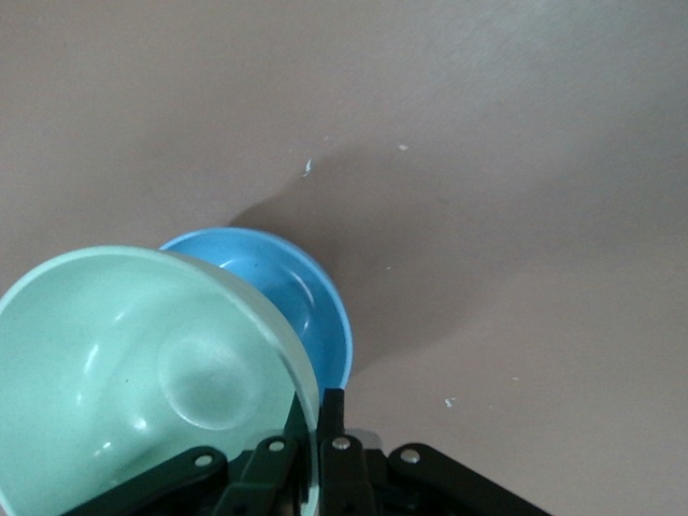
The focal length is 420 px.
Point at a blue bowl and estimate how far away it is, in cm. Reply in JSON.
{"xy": [291, 302], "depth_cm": 26.3}
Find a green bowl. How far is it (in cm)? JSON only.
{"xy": [141, 376], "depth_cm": 20.1}
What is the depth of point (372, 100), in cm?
24.2
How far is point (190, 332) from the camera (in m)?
0.20
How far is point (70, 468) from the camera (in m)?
0.17
